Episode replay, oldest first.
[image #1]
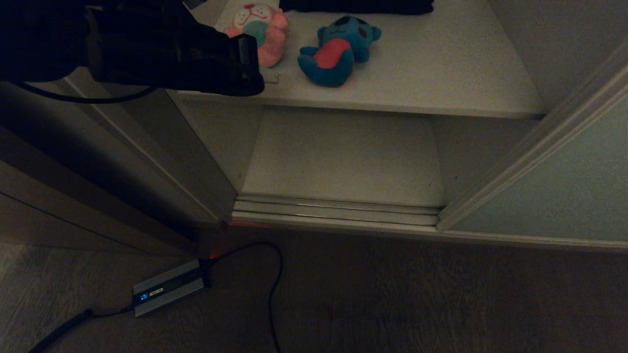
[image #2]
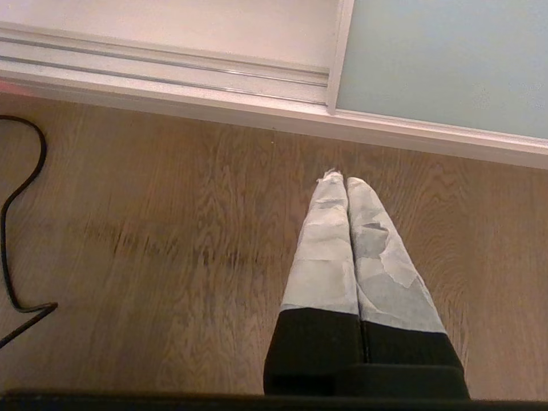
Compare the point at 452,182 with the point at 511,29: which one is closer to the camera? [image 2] the point at 511,29
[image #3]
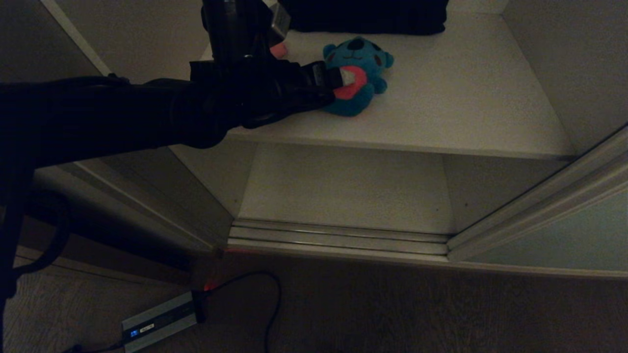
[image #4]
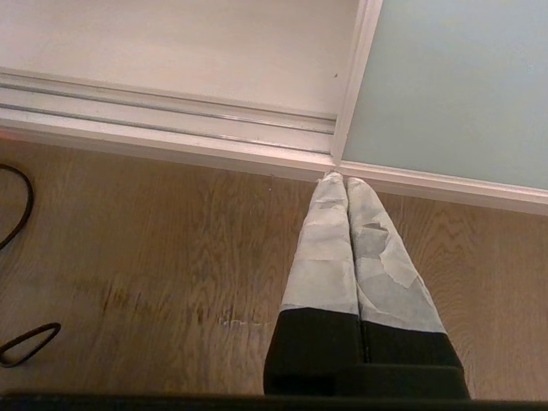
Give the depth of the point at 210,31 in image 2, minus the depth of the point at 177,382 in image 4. 4.4 inches
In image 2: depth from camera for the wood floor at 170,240 27.2 inches
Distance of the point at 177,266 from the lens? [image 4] 26.5 inches
